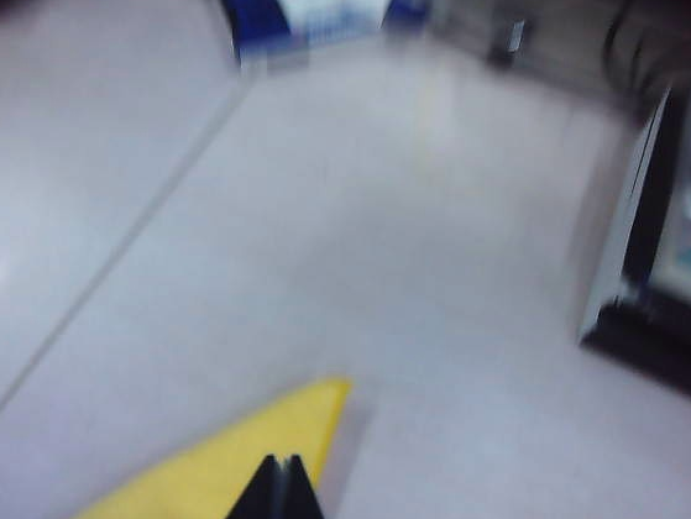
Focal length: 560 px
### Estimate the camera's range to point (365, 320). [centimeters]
40

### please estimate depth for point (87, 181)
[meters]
0.43

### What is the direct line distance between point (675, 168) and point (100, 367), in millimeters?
431

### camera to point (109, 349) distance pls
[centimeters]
37

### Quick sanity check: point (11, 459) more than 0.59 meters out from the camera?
nope

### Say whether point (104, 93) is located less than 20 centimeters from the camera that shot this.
nope

